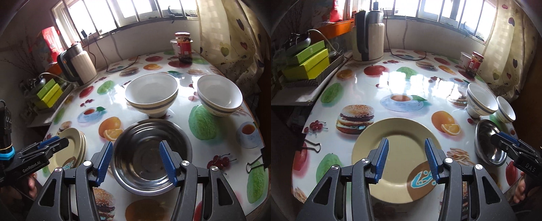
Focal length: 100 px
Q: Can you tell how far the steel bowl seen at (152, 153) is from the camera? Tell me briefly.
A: 18.1 centimeters from the camera.
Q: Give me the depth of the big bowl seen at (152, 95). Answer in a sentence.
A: The big bowl seen at (152, 95) sits about 23.4 centimeters away.
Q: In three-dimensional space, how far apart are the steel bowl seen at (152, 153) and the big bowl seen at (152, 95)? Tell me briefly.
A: Around 12.6 centimeters.
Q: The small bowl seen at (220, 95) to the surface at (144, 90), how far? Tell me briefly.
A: Just about 18.6 centimeters.
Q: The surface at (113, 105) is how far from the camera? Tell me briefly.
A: Approximately 31.4 centimeters.
